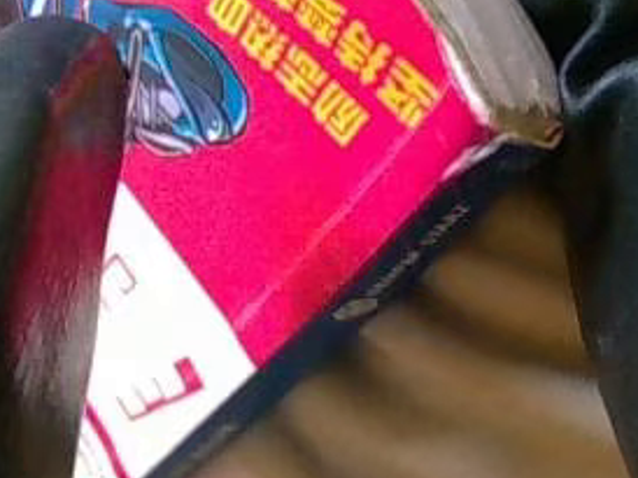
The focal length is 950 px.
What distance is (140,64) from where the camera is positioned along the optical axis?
119mm

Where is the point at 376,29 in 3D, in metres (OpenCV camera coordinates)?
(0.005, -0.020, 0.086)

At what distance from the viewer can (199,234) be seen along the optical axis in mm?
114

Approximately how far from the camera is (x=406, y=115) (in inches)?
3.33

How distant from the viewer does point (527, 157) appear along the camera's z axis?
8.4 cm

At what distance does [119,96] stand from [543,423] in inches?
2.25

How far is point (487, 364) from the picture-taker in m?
0.103

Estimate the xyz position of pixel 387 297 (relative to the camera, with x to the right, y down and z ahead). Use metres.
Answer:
(0.007, 0.007, 0.104)

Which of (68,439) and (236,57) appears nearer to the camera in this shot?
(68,439)

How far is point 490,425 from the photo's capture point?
0.344 ft

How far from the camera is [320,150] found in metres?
0.096

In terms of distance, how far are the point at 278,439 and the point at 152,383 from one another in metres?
0.019

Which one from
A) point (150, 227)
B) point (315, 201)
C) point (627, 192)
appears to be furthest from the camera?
point (150, 227)

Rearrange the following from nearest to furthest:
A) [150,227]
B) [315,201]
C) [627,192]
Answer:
1. [627,192]
2. [315,201]
3. [150,227]

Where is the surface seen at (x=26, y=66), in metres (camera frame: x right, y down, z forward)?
(-0.024, -0.014, 0.074)

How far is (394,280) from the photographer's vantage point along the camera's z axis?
0.101m

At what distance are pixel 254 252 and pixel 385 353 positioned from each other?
2.0 centimetres

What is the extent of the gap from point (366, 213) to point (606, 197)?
0.081 ft

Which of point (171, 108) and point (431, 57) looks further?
point (171, 108)

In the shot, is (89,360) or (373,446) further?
(373,446)

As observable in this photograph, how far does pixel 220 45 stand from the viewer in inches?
4.20

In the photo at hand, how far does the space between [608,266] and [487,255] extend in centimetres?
2.2
